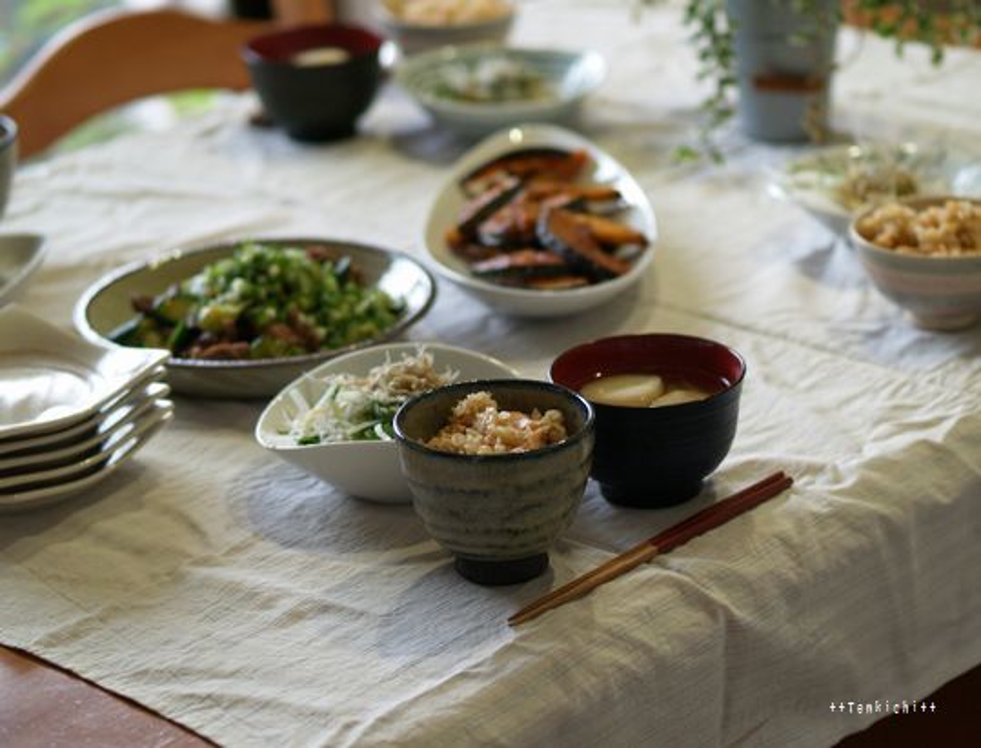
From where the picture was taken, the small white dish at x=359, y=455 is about 1.32m away.
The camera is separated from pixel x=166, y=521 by 1.36m.
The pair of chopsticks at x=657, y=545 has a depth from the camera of 1.28m.
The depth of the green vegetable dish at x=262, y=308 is 1.53m.
